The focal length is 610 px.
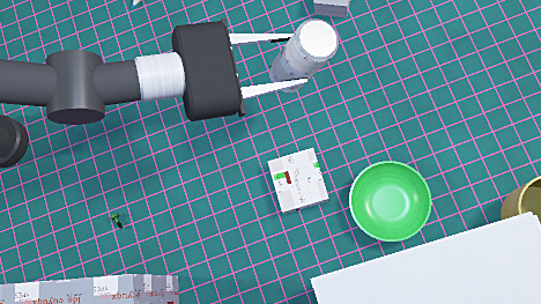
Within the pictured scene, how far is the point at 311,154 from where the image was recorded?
0.910 meters

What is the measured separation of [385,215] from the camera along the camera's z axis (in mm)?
902

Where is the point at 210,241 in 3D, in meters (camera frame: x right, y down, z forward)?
(-0.090, 0.135, 0.929)

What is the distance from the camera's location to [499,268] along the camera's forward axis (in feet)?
1.996

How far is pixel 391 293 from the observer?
61.6 cm

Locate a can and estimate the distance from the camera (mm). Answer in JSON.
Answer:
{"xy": [304, 52], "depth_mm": 703}

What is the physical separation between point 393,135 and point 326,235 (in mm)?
182

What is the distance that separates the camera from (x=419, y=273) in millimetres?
617

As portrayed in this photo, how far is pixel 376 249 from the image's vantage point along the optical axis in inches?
35.33

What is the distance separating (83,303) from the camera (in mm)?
727

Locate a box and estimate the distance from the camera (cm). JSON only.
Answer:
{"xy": [298, 180], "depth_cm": 90.4}

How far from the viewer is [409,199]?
0.902 m

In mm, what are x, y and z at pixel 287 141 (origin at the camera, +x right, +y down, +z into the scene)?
(26, -16, 947)
